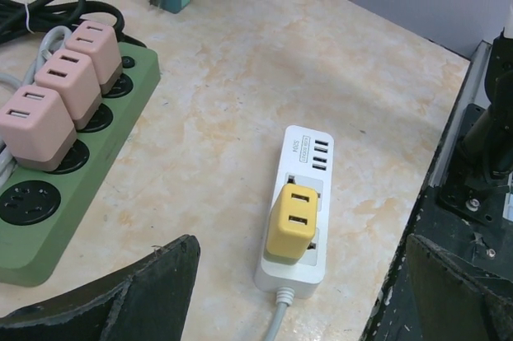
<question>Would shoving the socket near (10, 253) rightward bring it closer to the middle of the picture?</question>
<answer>Yes</answer>
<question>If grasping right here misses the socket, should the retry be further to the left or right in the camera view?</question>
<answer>Left</answer>
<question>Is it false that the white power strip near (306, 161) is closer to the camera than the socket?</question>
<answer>Yes</answer>
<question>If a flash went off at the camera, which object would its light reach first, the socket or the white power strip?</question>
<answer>The socket</answer>
